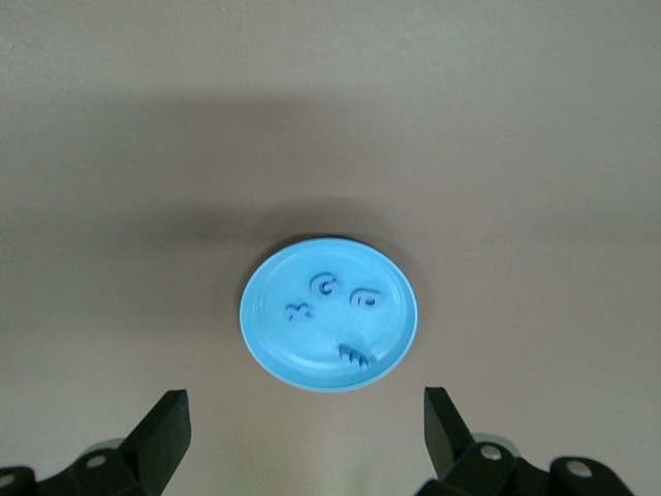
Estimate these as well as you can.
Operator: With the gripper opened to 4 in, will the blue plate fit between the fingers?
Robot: nope
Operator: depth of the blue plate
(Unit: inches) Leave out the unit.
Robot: 18.3
